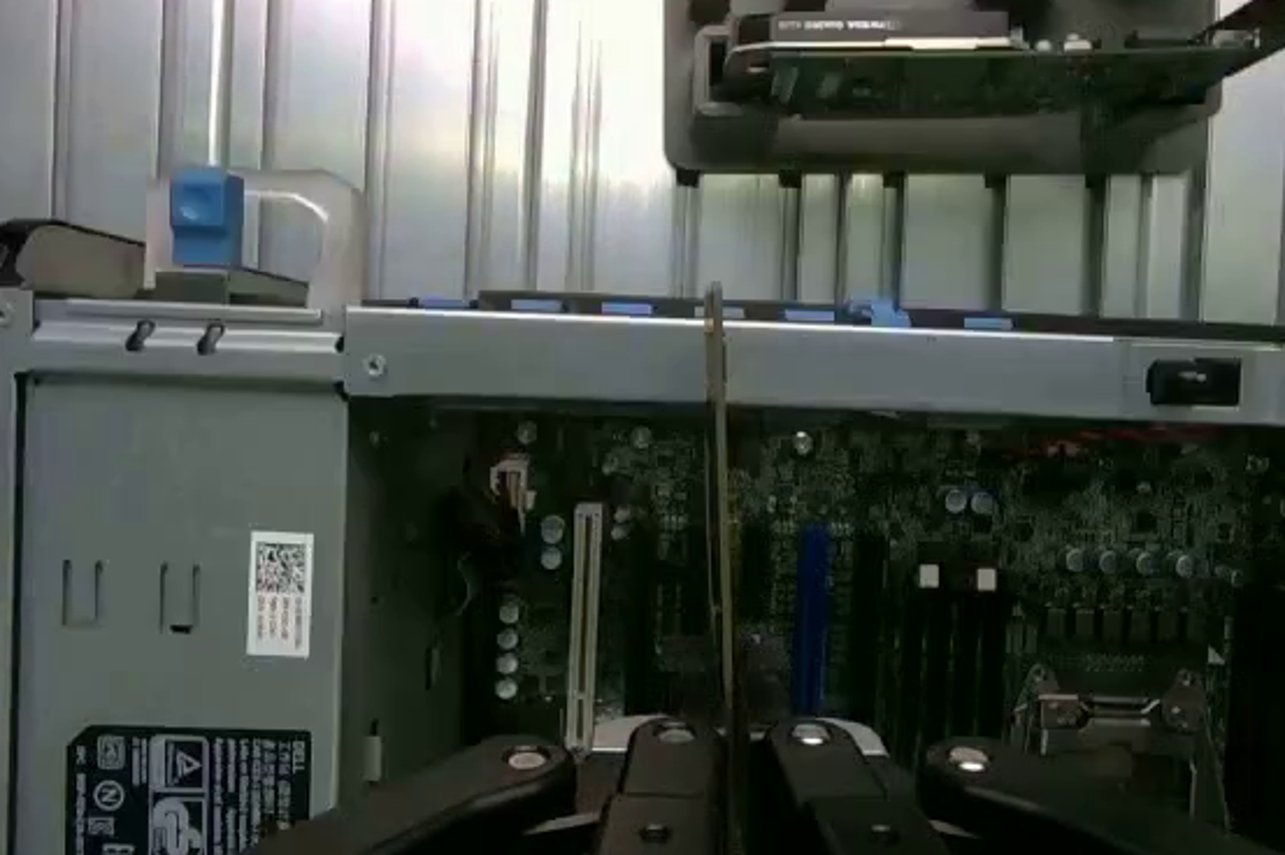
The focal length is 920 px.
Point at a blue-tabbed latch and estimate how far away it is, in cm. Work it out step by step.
Location: (205, 212)
Edge pixels: (207, 168), (207, 266)
Apparent span = 266 - 168 = 98 px
Real span ≈ 2.0 cm
Depth = focal length × real span / apparent span = 920 × 2.0 / 98 = 18.8 cm
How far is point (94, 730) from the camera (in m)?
0.188
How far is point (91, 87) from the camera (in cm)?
34.0
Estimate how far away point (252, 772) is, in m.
0.189
